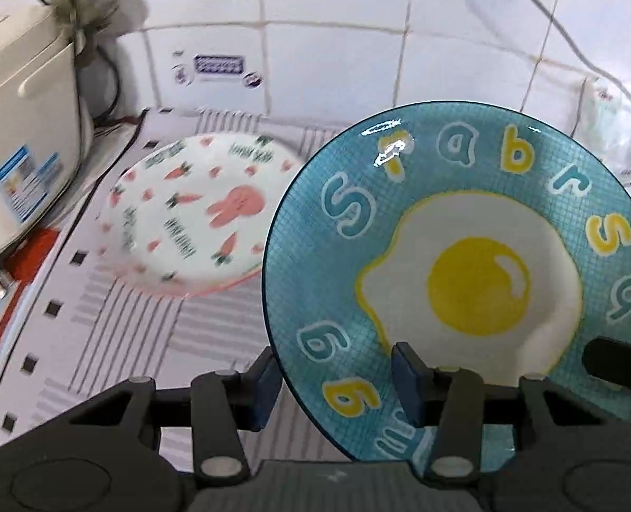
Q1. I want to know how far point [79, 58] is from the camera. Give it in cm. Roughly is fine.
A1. 35

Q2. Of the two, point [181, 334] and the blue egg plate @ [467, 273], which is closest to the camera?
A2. blue egg plate @ [467, 273]

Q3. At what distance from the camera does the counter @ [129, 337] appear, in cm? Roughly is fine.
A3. 30

